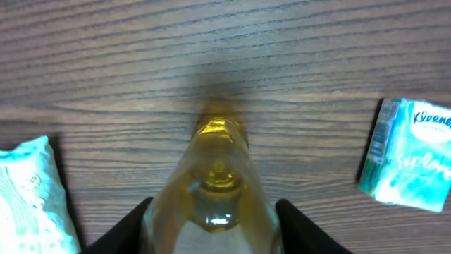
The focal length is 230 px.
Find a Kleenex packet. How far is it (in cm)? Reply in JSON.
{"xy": [409, 166], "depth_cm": 16.1}
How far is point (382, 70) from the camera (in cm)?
17.3
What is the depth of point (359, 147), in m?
0.184
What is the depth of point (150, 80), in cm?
17.6
